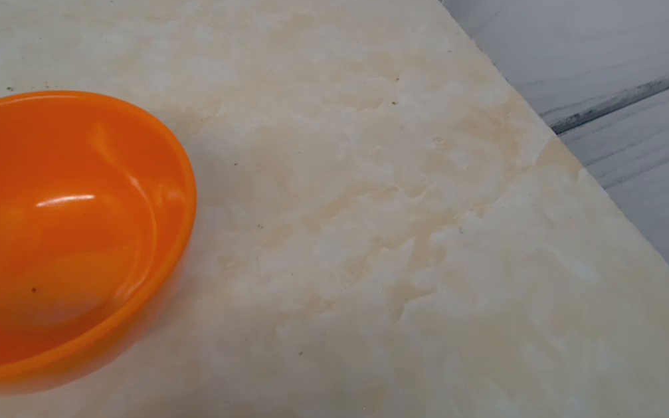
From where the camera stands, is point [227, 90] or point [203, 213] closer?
Point [203, 213]

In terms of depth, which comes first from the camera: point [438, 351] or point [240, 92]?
Point [438, 351]

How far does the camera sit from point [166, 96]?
25.0 cm

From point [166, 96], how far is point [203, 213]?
8.5 cm

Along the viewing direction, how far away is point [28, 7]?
28.1 cm

